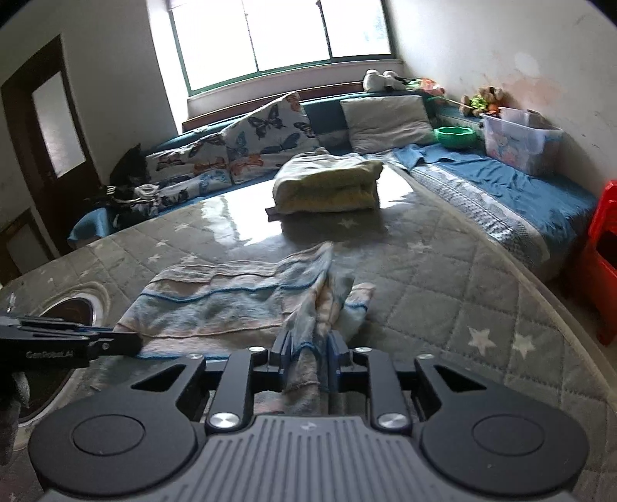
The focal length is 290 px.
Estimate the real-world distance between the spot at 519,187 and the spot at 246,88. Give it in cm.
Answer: They're about 229 cm apart.
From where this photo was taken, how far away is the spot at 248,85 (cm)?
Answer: Somewhere near 217 cm.
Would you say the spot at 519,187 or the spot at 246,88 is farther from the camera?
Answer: The spot at 246,88 is the farther one.
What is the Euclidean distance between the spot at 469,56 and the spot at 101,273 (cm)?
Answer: About 230 cm apart.
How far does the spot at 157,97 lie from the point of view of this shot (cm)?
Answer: Around 160 cm.
